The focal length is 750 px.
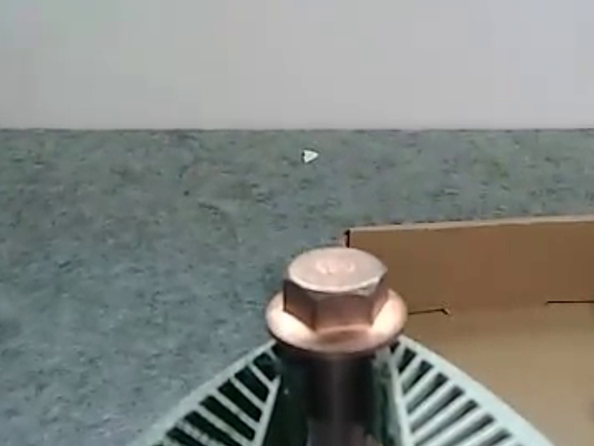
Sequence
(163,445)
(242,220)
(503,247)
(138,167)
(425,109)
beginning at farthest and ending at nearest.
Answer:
(425,109)
(138,167)
(242,220)
(503,247)
(163,445)

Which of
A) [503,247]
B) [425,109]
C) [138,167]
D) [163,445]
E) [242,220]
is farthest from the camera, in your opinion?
[425,109]

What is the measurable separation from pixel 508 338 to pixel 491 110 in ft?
0.633

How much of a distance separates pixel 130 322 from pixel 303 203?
119mm

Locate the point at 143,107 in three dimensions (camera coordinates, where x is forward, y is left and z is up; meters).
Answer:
(0.462, 0.091, 0.069)

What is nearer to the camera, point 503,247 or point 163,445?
point 163,445

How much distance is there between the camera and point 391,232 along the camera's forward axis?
1.025 ft

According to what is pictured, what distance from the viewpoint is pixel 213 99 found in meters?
0.461

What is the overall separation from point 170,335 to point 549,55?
0.288m

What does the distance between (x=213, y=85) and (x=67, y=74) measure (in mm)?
82

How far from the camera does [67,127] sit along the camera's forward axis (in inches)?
18.39

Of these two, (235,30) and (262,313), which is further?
(235,30)

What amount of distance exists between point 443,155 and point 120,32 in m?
0.200

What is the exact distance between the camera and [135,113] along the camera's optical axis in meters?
0.464

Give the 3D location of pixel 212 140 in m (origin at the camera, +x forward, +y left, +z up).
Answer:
(0.462, 0.051, 0.050)

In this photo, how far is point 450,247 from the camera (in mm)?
321

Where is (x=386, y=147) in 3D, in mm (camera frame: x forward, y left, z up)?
(461, -56, 47)

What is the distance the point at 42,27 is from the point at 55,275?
0.149m

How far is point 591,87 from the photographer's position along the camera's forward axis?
47.1cm

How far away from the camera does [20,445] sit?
0.950 feet

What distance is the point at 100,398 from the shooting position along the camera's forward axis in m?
0.308

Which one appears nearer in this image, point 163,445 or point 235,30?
point 163,445

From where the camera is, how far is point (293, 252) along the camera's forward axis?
381mm
